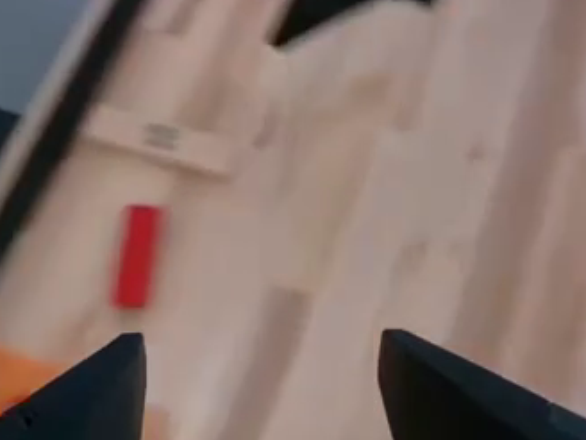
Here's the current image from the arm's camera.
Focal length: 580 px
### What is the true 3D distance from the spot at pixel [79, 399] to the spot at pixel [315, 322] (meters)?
0.341 m

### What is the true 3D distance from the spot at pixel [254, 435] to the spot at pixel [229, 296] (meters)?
0.097 m

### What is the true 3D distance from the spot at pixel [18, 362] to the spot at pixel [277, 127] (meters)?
0.259 m

